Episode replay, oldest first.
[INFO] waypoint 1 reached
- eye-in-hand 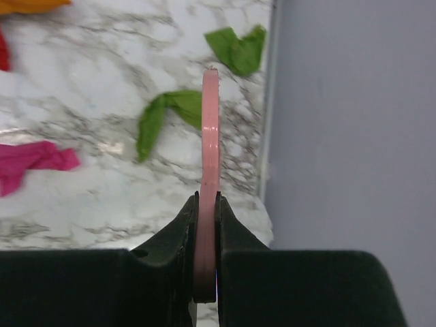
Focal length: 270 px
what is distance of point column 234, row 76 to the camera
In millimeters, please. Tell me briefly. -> Close to 438 millimetres.
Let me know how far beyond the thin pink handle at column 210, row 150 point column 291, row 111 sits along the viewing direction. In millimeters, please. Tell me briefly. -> Looks like 298 millimetres.
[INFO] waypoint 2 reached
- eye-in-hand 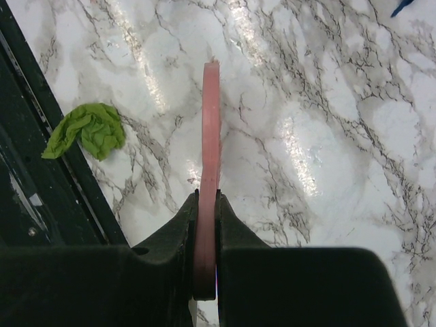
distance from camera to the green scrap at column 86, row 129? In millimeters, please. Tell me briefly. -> 290 millimetres.
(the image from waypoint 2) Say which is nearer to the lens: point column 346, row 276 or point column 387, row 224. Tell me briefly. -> Point column 346, row 276 is closer.
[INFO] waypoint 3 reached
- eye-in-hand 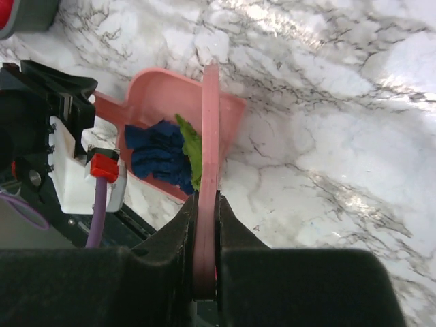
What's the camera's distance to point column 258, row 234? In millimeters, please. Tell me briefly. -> Roughly 322 millimetres.
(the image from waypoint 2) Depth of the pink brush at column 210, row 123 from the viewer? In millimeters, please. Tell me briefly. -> Roughly 153 millimetres from the viewpoint.
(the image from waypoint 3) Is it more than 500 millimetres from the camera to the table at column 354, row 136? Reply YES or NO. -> NO
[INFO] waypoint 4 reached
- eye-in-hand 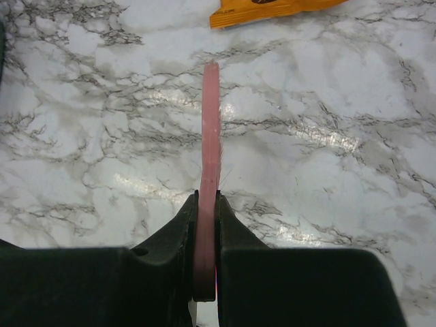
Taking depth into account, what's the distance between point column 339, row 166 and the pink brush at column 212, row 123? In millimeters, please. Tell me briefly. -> approx 240 millimetres
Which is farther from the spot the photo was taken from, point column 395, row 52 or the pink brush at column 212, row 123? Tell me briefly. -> The more distant is point column 395, row 52.
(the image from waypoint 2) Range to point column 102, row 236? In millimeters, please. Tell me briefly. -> Depth: 337 millimetres.
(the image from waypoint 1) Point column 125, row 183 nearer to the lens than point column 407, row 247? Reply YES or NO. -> NO
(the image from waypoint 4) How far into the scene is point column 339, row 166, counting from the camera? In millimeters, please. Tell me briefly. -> It's 342 millimetres away.
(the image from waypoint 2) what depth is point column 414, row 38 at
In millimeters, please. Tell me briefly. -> 256 millimetres or so.
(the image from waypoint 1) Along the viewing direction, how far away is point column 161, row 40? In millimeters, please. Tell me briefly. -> 387 millimetres from the camera.
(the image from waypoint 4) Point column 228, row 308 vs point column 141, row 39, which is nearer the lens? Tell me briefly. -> Going with point column 228, row 308.
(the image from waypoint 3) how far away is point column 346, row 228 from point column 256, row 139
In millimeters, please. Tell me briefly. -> The distance is about 131 millimetres.
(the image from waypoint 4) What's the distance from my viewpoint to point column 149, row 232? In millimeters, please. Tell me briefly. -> 402 millimetres or so.
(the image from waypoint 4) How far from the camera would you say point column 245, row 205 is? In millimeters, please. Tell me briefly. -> Approximately 371 millimetres.
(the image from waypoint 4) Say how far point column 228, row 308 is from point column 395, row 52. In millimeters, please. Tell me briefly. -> It comes to 383 millimetres.
